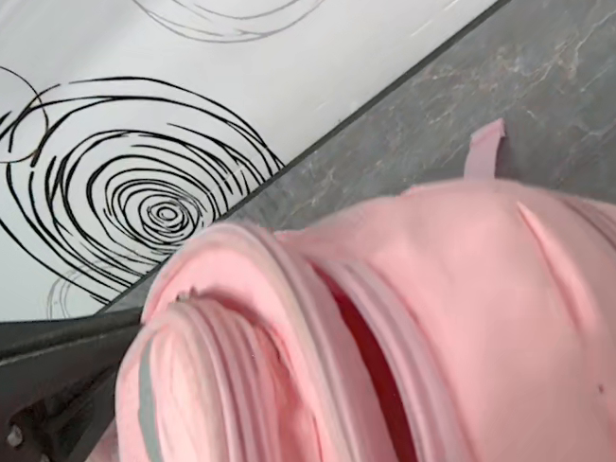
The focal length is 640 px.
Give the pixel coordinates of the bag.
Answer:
[580,408]

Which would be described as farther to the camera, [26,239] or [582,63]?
[26,239]

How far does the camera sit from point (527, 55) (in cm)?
42.6

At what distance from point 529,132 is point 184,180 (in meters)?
0.405

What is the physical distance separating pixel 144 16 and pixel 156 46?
29 millimetres

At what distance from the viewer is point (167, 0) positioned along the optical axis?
1.822 feet

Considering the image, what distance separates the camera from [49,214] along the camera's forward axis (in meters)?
0.750

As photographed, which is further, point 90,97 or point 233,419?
point 90,97

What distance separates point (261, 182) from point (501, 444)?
1.894ft

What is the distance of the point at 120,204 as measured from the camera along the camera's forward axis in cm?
73.0

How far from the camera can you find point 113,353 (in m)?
0.281

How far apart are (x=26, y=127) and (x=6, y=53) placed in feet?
0.261

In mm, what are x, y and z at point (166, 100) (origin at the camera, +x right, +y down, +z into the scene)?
(-126, -117, 629)

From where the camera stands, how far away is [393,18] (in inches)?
21.29

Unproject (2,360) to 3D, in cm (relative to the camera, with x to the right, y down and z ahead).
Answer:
(-11.2, 4.5, 27.6)

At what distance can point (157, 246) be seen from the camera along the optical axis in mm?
771

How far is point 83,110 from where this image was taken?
2.123ft

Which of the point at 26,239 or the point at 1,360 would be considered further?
the point at 26,239
